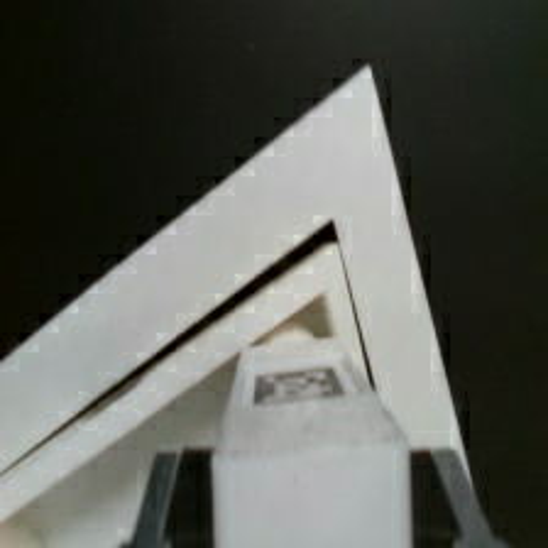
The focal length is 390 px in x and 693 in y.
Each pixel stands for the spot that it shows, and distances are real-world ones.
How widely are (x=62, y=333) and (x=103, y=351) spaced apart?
0.049 feet

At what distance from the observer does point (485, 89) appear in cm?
13.8

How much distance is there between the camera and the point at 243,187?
121 millimetres

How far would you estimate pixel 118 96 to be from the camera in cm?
15.2

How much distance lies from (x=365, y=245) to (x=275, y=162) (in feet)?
0.10

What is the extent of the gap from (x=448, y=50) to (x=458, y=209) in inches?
1.27

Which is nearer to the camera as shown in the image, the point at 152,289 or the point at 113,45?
the point at 152,289

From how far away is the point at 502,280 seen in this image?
0.466 ft

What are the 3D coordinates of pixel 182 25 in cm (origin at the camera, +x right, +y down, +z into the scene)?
(-3.6, -5.2, 14.8)

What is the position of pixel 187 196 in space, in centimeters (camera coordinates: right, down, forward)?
(-3.6, -1.6, 15.2)

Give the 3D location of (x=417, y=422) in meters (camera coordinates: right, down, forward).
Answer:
(0.043, 0.027, 0.120)

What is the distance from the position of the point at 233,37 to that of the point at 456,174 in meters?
0.09

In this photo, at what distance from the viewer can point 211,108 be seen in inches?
5.85

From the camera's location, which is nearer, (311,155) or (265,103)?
(311,155)

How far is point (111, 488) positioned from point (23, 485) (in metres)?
0.03

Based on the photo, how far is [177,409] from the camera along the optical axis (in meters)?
0.13

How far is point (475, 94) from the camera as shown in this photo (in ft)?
0.46

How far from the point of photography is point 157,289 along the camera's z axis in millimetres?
126

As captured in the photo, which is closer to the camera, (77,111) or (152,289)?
(152,289)

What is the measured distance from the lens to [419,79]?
0.14 meters

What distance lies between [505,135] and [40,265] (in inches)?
7.17
